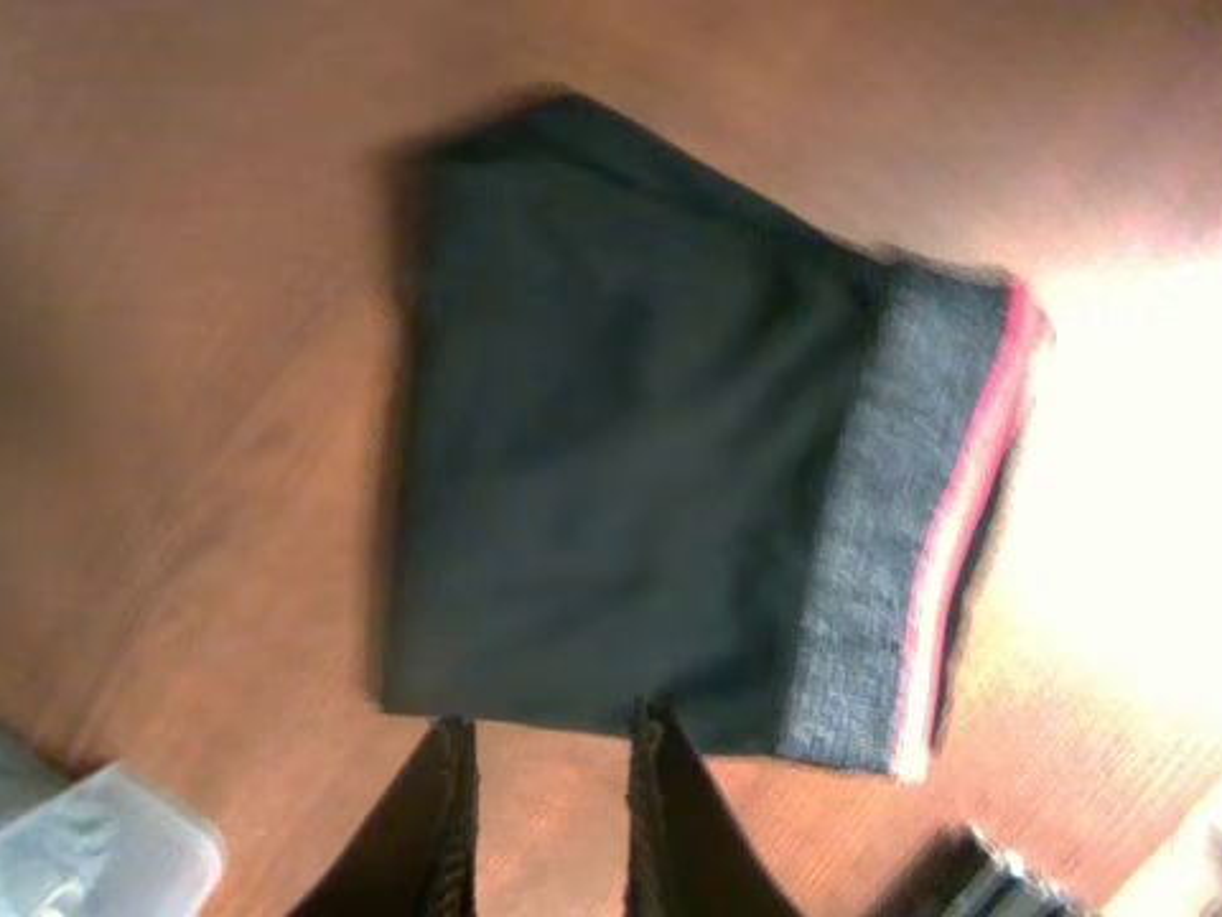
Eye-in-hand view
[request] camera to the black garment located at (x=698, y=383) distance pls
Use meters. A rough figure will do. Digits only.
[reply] 0.31
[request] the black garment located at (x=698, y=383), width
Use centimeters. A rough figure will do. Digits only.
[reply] 20
